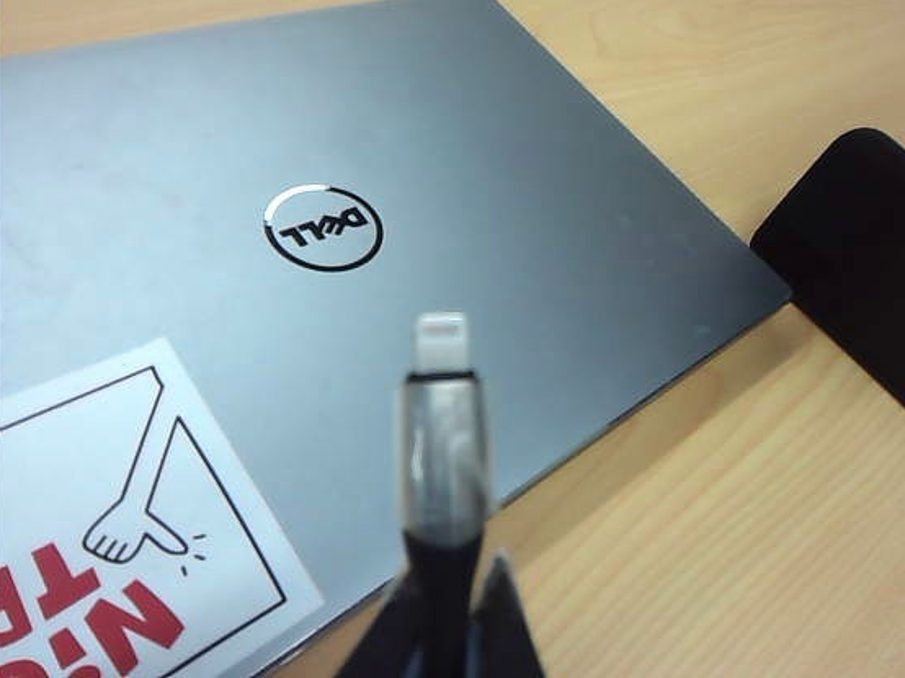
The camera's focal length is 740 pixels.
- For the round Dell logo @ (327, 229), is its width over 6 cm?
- no
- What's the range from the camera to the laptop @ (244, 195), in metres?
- Maybe 0.259 m.
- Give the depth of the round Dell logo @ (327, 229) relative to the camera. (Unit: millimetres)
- Somewhere near 261 mm.
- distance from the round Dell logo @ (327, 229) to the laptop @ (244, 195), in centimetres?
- Roughly 3.1 cm in a straight line.
